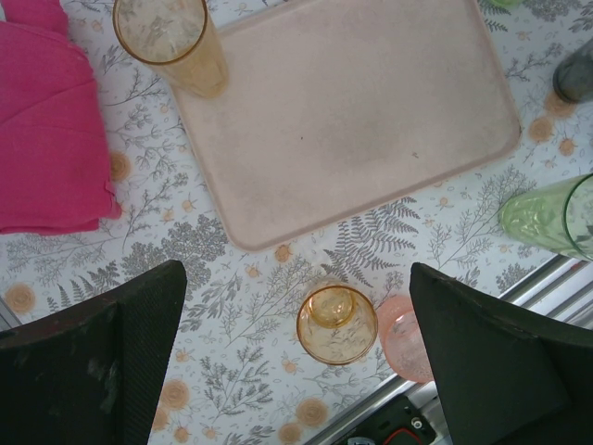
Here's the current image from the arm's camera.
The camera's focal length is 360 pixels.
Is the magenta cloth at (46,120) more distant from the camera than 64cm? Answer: no
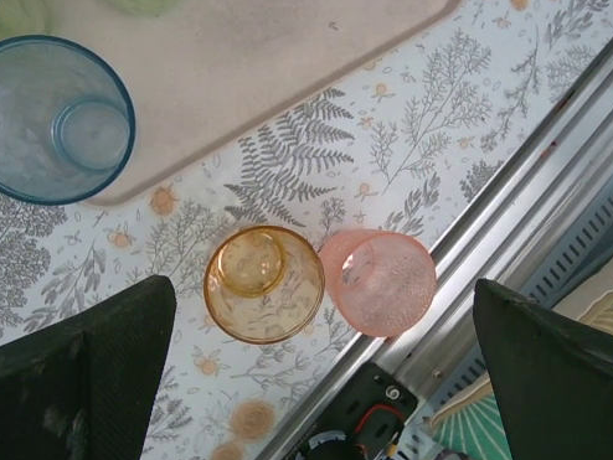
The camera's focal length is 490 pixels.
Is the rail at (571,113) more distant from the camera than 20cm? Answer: yes
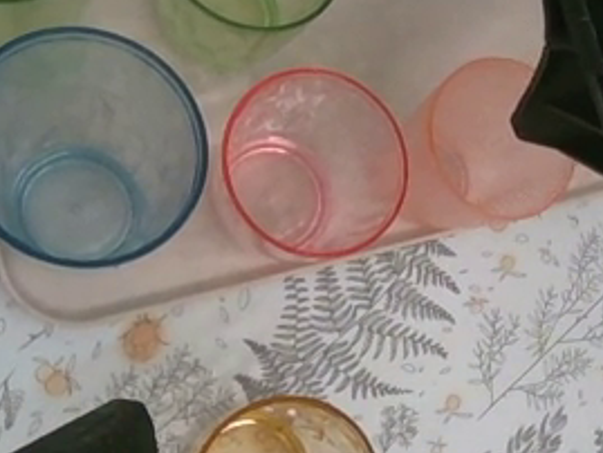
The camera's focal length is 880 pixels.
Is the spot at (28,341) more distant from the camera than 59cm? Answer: no
